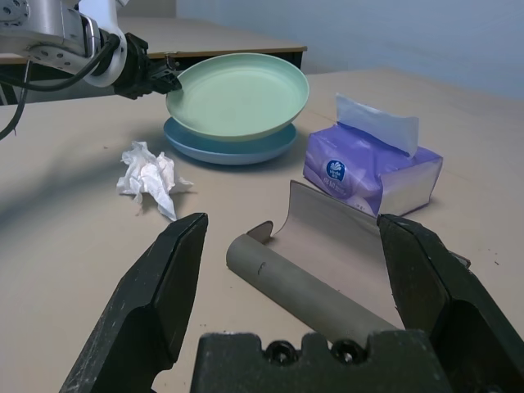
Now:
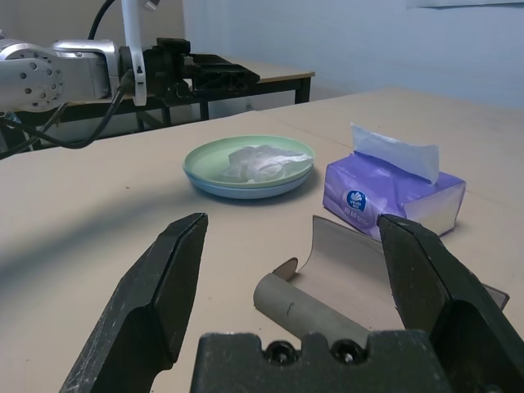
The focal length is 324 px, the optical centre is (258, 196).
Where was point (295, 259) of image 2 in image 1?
[270, 223]
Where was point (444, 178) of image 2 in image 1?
[422, 153]
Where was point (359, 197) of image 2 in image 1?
[339, 167]
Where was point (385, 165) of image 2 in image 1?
[366, 137]
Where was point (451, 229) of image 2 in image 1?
[426, 204]
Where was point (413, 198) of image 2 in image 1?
[391, 170]
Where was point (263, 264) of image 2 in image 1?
[239, 228]
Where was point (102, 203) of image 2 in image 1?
[79, 162]
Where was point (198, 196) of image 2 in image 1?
[178, 159]
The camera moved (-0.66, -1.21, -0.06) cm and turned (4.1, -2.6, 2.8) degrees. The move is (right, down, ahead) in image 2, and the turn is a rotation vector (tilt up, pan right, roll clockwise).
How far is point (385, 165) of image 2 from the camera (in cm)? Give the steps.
Match in image 1: (366, 137)
Lens distortion: small
Corrected for the turn = (366, 137) rotated by (-4.1, 2.6, -2.8) degrees = (379, 154)
Disparity in y = 154 − 165 = -11 px
Pixels from centre = 154 − 196 = -42 px
Depth = (focal length × move down − pixels from centre × move ahead) ÷ disparity = (324 × (-1.21) − (-42) × (-0.06)) ÷ (-11) = (-392.04 − 2.52) ÷ (-11) = -394.56 ÷ (-11) = 35.9 cm
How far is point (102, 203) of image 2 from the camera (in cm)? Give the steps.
Match in image 1: (79, 162)
Lens distortion: small
Corrected for the turn = (79, 162) rotated by (-4.1, 2.6, -2.8) degrees = (98, 194)
Disparity in y = 194 − 203 = -9 px, too small to triangulate
Estimated depth ≈ 40.0 cm
